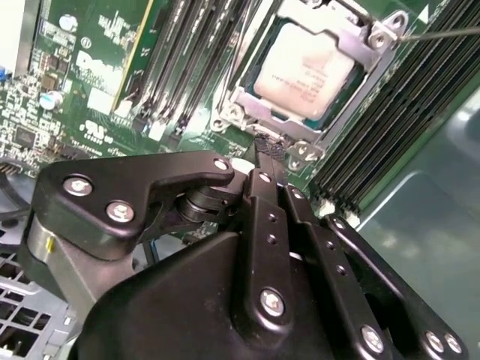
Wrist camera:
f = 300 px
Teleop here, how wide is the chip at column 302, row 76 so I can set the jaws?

44 mm.

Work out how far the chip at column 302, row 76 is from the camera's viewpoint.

158 mm.

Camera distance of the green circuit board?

163 mm.

